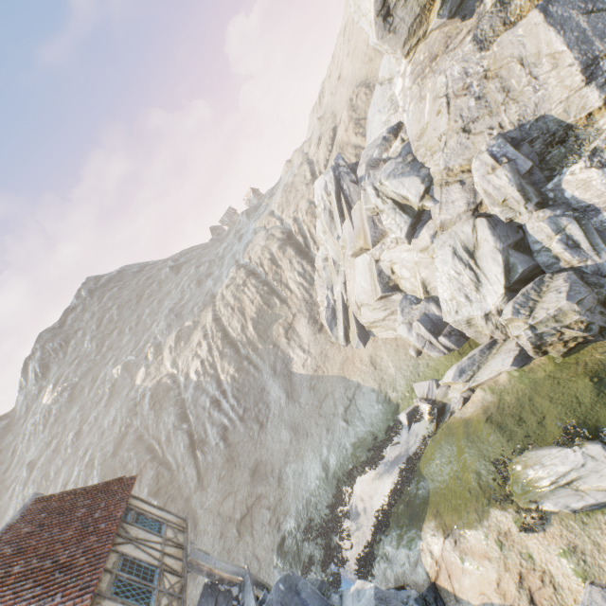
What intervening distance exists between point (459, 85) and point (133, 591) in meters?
25.9

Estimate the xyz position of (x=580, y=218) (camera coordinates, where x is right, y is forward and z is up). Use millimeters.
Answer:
(12339, 13453, 3763)

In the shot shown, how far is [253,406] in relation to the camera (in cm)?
3309

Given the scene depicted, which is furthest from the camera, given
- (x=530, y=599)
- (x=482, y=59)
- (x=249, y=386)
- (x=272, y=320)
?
(x=272, y=320)

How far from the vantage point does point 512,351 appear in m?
15.2

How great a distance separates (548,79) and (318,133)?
44269 mm

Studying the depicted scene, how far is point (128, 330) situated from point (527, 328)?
8328cm

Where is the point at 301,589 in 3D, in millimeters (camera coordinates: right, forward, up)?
(-59, 12484, -11802)

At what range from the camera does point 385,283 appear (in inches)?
940

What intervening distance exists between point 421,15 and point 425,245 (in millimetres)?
13347

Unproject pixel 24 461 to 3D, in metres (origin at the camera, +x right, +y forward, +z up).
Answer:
(-59.42, 64.56, -33.79)

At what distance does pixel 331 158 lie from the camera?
134ft

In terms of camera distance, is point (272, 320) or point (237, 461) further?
point (272, 320)

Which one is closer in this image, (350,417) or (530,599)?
(530,599)

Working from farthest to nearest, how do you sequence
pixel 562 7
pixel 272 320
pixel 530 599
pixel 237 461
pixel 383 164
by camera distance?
pixel 272 320 > pixel 237 461 > pixel 383 164 > pixel 562 7 > pixel 530 599

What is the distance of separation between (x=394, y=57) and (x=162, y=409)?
4716 cm

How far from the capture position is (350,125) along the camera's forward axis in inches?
1529

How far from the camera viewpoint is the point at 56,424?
64.4m

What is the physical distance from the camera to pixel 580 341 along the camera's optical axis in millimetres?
12773

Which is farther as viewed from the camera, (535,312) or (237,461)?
(237,461)

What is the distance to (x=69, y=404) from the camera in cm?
6725

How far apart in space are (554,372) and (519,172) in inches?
366

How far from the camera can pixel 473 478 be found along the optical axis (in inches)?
515
